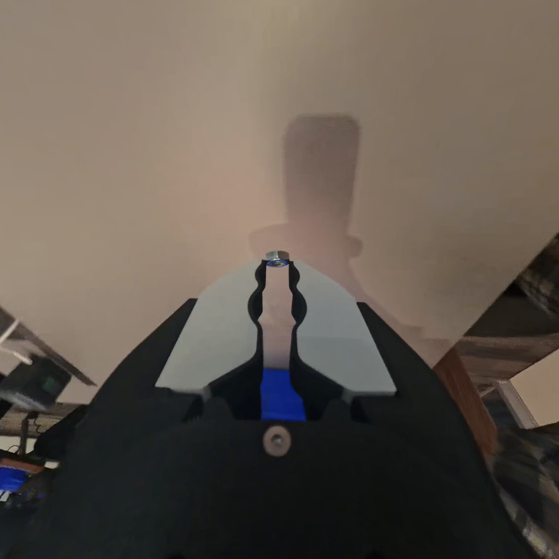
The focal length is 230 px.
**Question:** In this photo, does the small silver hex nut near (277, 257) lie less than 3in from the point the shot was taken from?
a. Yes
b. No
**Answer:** b

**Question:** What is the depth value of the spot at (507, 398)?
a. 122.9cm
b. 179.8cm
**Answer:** b

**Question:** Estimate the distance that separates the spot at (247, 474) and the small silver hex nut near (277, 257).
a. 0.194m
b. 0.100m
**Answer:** b

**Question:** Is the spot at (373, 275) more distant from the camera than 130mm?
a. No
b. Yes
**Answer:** b

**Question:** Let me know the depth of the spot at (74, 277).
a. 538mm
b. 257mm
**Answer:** b

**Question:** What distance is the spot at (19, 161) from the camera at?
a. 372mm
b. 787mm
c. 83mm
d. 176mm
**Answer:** d

